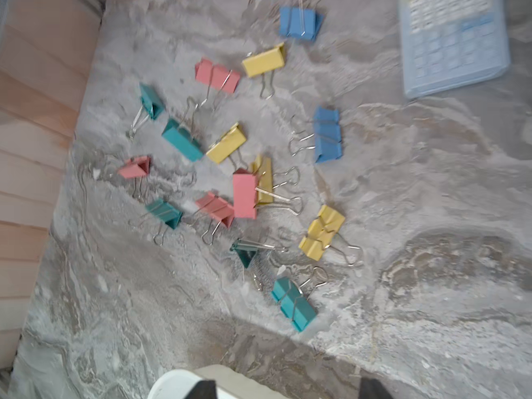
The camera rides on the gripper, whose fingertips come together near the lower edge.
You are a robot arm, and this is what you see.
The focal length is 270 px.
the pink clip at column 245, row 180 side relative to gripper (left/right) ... left
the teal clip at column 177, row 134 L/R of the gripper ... left
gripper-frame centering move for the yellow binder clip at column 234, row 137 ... left by 7.3 centimetres; up by 4.1 centimetres
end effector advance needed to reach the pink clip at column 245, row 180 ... 23.2 centimetres
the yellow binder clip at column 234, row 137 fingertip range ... 30.7 centimetres
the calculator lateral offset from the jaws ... right by 14.5 centimetres
